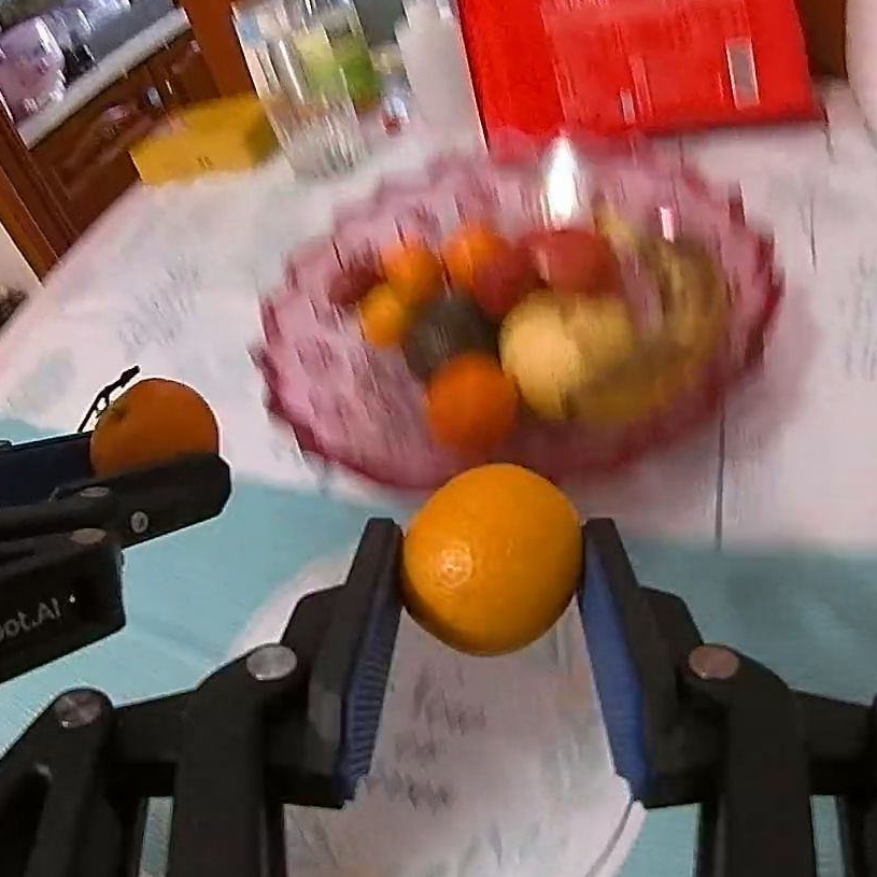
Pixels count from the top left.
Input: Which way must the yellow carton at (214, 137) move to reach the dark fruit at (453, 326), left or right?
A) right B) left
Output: A
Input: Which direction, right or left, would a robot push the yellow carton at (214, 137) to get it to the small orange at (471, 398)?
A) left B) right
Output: B
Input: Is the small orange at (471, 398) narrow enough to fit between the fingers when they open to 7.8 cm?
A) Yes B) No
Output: A
